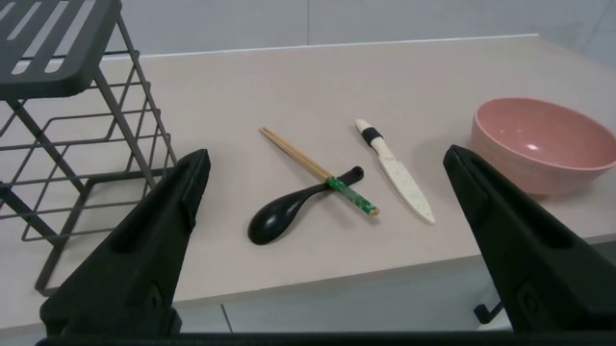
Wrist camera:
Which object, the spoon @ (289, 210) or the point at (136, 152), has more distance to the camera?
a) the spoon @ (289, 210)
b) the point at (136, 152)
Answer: a
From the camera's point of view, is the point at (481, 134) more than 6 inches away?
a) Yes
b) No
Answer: a
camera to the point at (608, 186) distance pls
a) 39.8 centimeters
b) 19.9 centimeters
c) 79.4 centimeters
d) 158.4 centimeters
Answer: a
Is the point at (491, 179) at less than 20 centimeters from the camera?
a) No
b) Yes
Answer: b
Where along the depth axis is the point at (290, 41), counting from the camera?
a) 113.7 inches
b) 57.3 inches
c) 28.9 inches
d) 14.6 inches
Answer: c
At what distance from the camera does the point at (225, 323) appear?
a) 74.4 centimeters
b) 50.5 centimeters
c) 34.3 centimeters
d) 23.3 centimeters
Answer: c
